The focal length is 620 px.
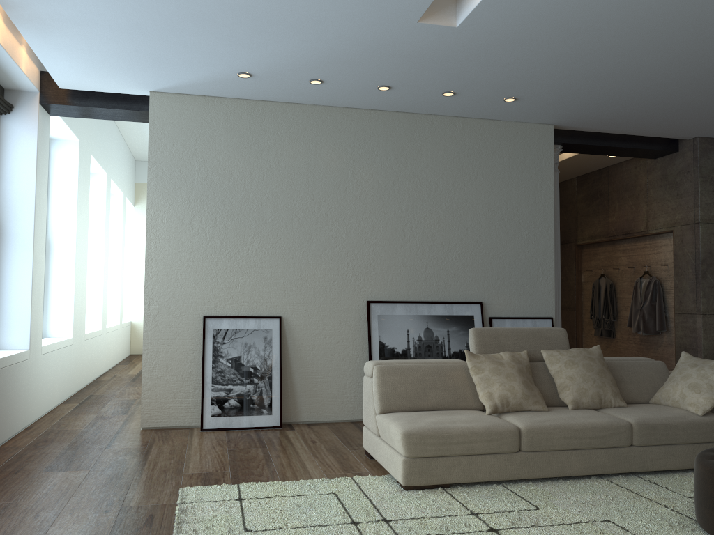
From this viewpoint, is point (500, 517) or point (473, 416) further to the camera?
point (473, 416)

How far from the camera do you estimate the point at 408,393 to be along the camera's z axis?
423 centimetres

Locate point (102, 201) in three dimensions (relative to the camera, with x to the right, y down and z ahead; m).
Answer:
(-3.80, -0.98, 9.22)

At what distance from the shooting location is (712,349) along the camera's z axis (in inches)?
267

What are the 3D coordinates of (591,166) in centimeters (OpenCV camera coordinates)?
(319, -138, 842)

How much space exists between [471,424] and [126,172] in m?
9.40

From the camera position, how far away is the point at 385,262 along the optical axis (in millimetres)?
5966

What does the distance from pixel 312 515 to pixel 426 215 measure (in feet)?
11.5

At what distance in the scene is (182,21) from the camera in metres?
4.15

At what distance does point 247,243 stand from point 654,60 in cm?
368

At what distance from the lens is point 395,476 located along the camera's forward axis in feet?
12.4

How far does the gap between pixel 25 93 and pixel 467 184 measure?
4206 millimetres

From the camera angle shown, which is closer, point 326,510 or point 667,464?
point 326,510

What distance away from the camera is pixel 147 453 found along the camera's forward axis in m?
4.56

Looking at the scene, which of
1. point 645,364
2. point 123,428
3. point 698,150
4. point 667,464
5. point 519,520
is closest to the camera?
point 519,520

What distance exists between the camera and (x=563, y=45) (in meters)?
4.47

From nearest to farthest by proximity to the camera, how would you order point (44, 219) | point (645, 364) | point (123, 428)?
point (645, 364) < point (123, 428) < point (44, 219)

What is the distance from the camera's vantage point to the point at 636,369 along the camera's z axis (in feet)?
15.5

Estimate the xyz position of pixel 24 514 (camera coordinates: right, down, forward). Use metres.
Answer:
(-1.75, 1.30, 3.25)

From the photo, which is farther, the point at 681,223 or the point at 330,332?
the point at 681,223

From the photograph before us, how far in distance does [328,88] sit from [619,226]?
473 cm

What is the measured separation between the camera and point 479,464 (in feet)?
12.3

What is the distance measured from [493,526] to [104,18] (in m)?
3.91
